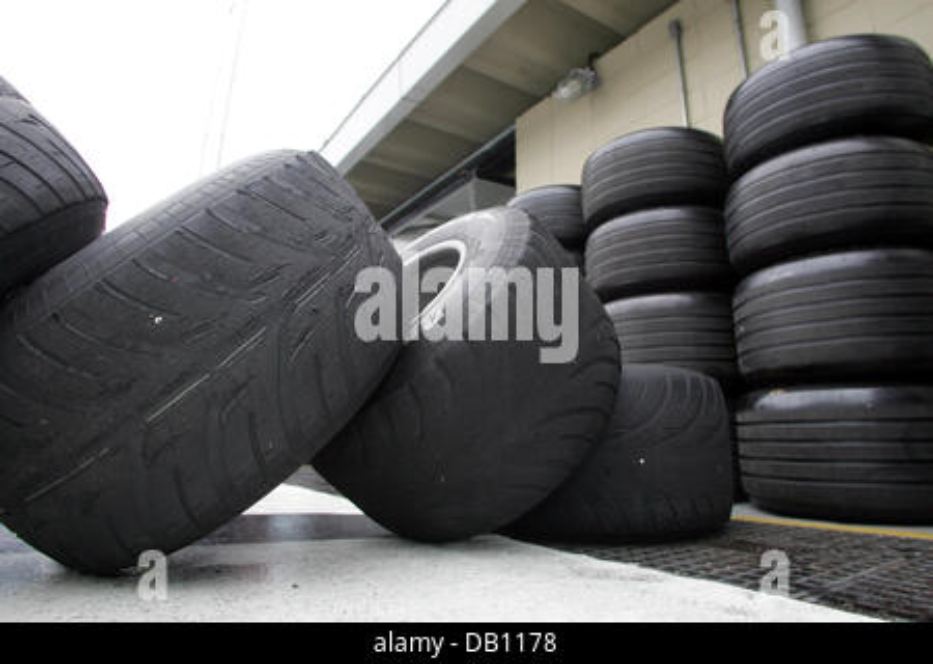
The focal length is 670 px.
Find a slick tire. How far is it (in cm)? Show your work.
Position in the image: (654, 173)
Endpoints: (583, 189), (724, 160)
Span in pixels = √((724 − 583)² + (189 − 160)²) = 144 px
Physical span ≈ 58.4 cm
Depth = focal length × physical span ÷ span in pixels = 670 × 58.4 ÷ 144 = 271.7 cm
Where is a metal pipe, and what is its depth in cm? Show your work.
Position in the image: (681, 67)
Endpoints: (674, 19), (687, 125)
Span in pixels = √((687 − 674)² + (125 − 19)²) = 107 px
Physical span ≈ 63.2 cm
Depth = focal length × physical span ÷ span in pixels = 670 × 63.2 ÷ 107 = 395.7 cm
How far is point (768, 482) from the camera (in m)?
2.135
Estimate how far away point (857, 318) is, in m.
2.009
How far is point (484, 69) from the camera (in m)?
4.776
